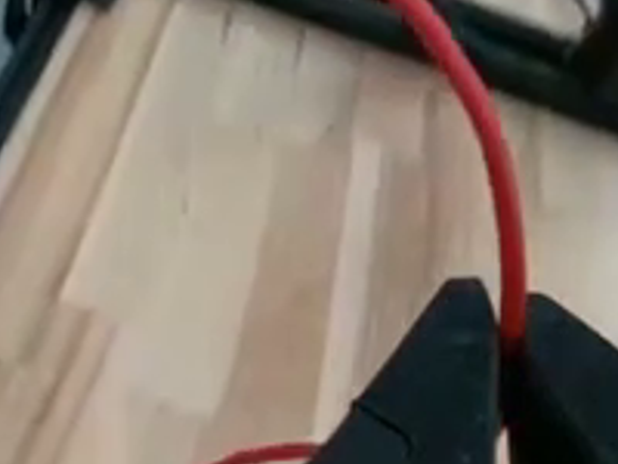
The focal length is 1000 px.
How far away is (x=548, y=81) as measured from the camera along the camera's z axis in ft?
2.287

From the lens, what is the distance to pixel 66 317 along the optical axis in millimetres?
480

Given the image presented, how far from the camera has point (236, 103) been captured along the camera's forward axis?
1.985 feet

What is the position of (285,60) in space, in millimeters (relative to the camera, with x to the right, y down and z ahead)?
(-14, -111, 645)

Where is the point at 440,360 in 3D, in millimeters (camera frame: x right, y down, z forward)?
(11, 11, 85)

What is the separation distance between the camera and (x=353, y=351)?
52.1 centimetres

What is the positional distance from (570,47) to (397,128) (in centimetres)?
17.7

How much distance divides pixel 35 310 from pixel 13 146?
0.329ft

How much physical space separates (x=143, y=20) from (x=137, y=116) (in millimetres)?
84

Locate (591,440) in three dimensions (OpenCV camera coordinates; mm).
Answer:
(20, 15, 71)

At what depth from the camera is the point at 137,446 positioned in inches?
17.80

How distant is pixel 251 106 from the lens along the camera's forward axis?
0.607 meters

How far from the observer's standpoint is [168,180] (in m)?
0.550

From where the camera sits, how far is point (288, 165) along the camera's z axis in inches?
23.15

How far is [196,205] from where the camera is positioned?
0.546m

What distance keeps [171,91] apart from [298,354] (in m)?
0.184

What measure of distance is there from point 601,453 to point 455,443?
1.0 cm
